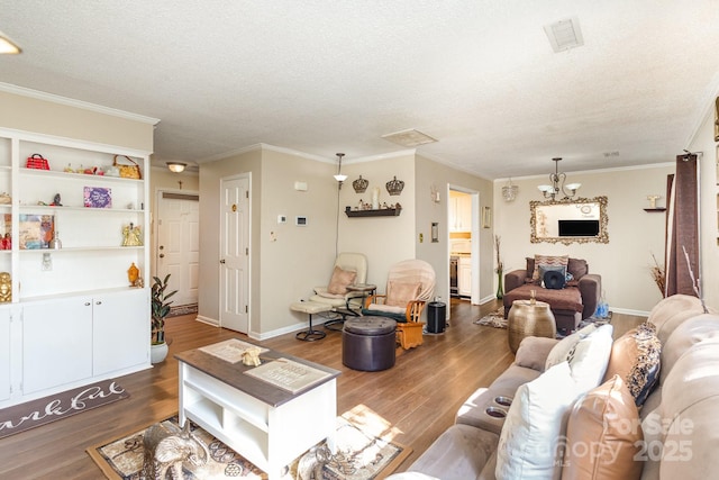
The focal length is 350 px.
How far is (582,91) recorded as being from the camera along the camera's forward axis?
112 inches

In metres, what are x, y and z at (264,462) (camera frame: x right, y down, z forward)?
(-0.49, 1.15, 1.81)

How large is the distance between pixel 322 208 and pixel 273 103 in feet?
7.53

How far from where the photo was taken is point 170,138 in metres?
4.20

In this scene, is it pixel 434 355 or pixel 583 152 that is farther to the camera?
pixel 583 152

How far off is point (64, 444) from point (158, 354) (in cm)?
139

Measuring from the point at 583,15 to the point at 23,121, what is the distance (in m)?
4.05

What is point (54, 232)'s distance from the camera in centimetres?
315

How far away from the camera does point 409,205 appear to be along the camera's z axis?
478cm

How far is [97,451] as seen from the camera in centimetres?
215

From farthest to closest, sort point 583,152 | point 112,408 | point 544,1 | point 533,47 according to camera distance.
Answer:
point 583,152 > point 112,408 > point 533,47 > point 544,1

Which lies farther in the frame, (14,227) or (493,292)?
(493,292)

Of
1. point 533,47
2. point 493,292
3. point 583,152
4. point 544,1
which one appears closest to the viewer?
point 544,1

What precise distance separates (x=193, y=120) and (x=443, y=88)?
249 cm

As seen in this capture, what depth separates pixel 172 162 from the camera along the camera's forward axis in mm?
5316

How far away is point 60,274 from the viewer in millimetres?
3201

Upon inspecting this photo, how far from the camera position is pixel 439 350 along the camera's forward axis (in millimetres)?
4062

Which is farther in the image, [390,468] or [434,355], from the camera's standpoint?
[434,355]

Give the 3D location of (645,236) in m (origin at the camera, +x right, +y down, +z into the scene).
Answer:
(4.69, -0.06, 5.73)

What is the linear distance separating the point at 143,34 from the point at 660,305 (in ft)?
11.3

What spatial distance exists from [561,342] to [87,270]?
4.02m

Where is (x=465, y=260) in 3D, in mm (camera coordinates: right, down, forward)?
(2148, 409, 7070)

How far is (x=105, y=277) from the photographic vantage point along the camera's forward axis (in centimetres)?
346
